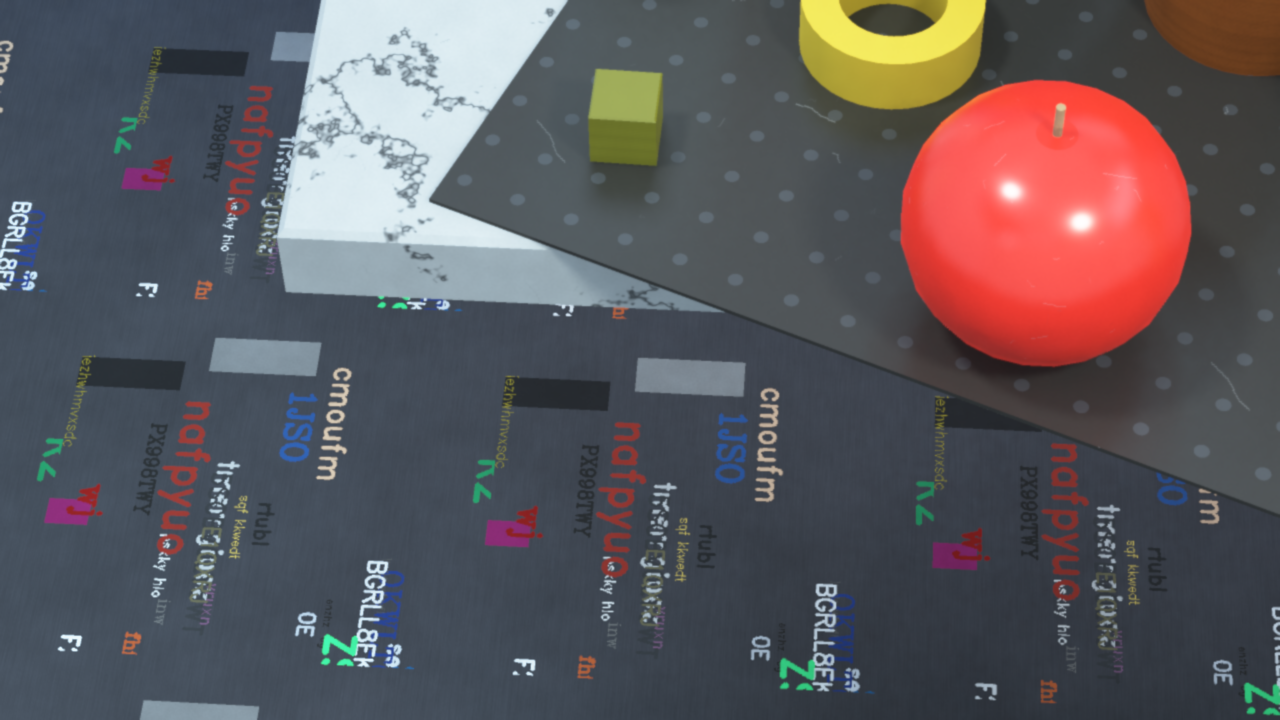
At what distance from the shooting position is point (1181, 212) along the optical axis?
79.8 cm

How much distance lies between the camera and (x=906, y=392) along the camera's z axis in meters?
1.67

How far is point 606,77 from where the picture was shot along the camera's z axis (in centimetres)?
87.3

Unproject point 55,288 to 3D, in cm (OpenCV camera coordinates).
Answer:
(-32.9, -4.0, 172.4)

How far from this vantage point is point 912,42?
0.88 meters

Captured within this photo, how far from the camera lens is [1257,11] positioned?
2.854ft

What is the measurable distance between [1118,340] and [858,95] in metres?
0.13

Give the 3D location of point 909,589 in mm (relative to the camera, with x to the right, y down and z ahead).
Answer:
(140, 119, 1592)

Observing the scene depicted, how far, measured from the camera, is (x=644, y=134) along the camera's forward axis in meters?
0.87

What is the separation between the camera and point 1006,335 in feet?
2.61

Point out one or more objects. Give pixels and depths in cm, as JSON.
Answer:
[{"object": "block", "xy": [626, 117], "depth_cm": 86.3}]

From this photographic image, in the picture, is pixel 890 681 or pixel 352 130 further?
pixel 890 681

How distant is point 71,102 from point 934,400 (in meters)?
0.55

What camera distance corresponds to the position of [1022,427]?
5.430ft

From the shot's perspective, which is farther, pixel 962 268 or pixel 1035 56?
pixel 1035 56

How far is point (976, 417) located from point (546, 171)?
0.81 m

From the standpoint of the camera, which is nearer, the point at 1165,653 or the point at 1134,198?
the point at 1134,198

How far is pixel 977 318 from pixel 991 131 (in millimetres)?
49
